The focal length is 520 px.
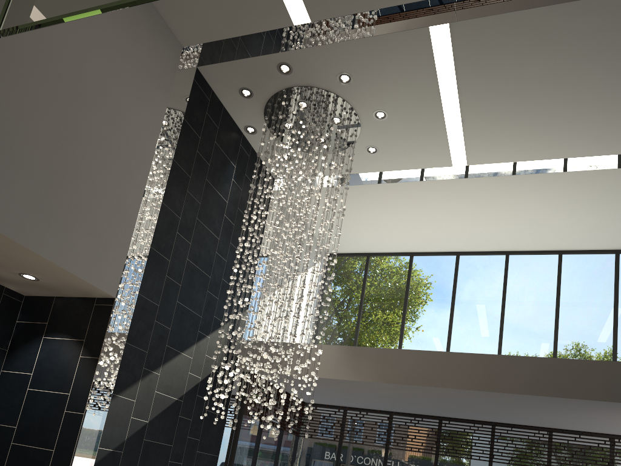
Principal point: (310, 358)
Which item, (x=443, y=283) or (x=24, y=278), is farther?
(x=443, y=283)

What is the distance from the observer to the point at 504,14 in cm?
504

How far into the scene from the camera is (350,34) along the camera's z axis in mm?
5542

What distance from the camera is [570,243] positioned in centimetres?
885

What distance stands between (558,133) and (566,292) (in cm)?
324

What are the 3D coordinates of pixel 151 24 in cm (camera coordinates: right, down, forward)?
(-169, -357, 559)

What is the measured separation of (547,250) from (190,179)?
632 centimetres

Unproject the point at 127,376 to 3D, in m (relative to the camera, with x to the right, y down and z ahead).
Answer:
(-1.95, 0.19, 5.59)

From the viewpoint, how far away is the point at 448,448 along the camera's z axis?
888 cm

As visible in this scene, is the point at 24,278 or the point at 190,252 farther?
the point at 190,252

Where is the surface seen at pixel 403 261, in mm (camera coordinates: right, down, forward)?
(1805, -1878, 10140)

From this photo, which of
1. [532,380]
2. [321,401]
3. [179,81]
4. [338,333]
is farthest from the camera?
[338,333]

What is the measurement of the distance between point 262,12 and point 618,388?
5.75 meters

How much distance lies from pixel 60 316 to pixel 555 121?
6.10m

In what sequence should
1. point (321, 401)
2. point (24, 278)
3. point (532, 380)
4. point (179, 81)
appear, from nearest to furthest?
1. point (24, 278)
2. point (179, 81)
3. point (532, 380)
4. point (321, 401)

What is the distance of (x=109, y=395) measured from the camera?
536cm

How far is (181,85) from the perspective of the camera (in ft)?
20.1

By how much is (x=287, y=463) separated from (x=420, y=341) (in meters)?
3.30

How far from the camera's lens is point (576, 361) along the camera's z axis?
252 inches

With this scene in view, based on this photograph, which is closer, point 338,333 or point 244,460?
point 244,460

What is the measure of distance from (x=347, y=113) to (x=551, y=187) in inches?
124

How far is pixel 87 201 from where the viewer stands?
4.94 m

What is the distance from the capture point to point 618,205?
7.62m
